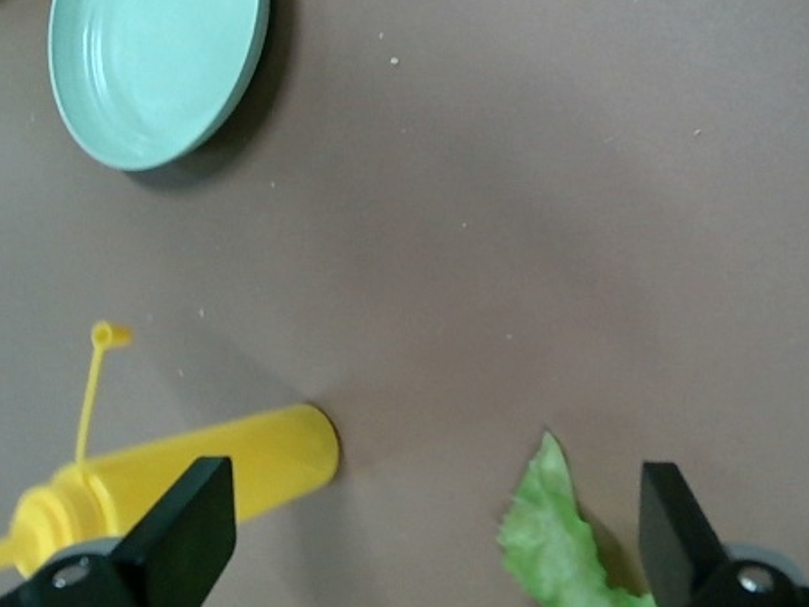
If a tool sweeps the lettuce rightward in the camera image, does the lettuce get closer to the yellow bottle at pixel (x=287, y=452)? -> no
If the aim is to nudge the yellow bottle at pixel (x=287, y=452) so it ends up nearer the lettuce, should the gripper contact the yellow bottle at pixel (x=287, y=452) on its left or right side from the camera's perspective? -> left
